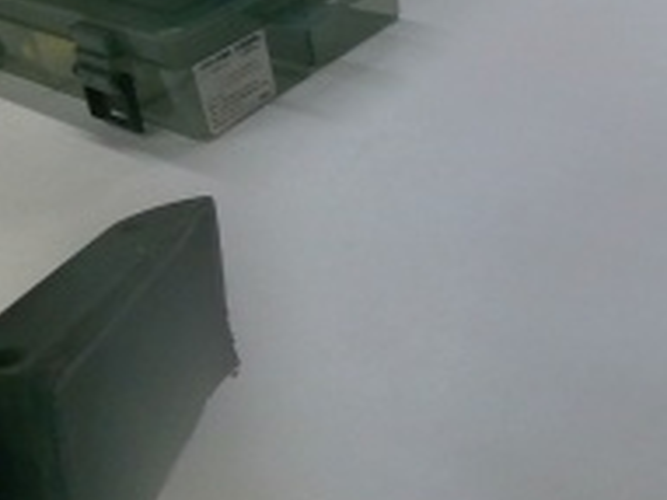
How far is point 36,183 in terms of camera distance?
0.297m

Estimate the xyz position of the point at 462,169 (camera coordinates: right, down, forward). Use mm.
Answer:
(45, -28, 258)

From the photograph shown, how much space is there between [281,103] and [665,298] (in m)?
0.179

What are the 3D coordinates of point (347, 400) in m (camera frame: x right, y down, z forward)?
(0.004, 0.036, 0.193)

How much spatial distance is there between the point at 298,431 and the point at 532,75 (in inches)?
7.19

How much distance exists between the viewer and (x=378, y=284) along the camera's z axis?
0.222 meters

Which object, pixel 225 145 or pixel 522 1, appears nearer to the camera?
pixel 225 145

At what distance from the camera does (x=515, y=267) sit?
0.216m

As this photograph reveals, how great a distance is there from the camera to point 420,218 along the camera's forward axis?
24.1 cm

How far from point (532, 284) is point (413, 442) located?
5.8cm

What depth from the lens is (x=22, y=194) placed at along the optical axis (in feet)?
0.960

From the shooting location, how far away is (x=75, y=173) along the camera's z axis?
0.978 ft

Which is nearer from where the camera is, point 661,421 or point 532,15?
point 661,421

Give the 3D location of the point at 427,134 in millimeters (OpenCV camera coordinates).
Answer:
(35, -43, 279)

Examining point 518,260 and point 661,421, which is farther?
point 518,260

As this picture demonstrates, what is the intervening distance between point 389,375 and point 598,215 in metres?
0.086

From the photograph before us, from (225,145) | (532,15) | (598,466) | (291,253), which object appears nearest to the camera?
(598,466)

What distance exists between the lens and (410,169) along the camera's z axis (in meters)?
0.264

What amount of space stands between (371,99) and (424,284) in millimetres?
113

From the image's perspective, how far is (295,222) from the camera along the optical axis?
252 mm

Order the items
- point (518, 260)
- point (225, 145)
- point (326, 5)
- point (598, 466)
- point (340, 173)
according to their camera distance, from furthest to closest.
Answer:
point (326, 5)
point (225, 145)
point (340, 173)
point (518, 260)
point (598, 466)

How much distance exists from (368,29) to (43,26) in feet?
0.432

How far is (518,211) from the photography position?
0.235m
